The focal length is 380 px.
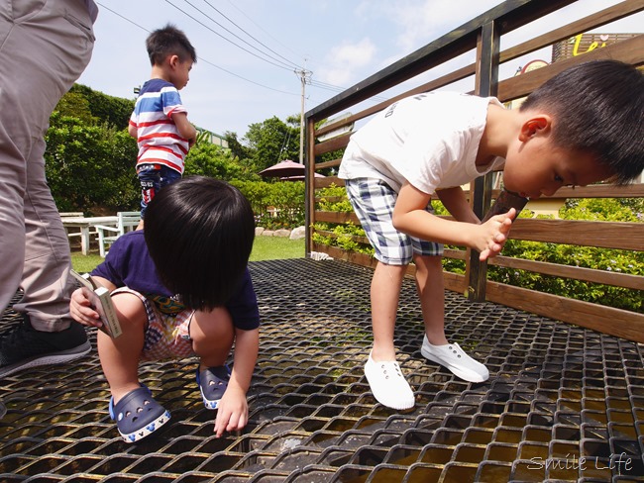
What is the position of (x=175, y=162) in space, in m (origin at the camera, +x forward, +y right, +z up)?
(2.59, -0.99, 0.53)

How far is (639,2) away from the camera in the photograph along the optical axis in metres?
1.59

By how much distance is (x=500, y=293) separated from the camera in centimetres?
233

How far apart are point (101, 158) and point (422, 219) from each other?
8.82 metres

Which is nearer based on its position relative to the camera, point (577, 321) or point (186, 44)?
point (577, 321)

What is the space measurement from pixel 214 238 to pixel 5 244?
69 centimetres

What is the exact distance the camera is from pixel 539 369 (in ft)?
4.76

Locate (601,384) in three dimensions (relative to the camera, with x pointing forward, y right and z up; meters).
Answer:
(1.35, 0.99, -0.50)

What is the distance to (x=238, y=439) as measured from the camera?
0.99 meters

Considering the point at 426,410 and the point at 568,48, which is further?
the point at 568,48

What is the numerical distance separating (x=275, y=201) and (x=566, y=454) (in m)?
9.55

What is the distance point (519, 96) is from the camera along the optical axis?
2.16 metres

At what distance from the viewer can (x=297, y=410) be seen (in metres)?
1.23

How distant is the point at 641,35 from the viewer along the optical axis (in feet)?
5.32

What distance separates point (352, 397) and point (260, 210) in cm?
976

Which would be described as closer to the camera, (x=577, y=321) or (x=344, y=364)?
(x=344, y=364)

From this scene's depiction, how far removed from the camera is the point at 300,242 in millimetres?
7969

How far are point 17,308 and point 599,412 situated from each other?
1.95 meters

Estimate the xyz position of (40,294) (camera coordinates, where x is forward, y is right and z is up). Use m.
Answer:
(1.40, -1.03, -0.19)

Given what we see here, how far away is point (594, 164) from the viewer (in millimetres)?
1011

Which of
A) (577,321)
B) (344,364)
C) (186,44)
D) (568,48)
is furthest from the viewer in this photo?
(568,48)

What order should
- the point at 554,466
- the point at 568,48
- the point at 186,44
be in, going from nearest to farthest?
1. the point at 554,466
2. the point at 186,44
3. the point at 568,48

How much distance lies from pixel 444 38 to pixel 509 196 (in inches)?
63.2
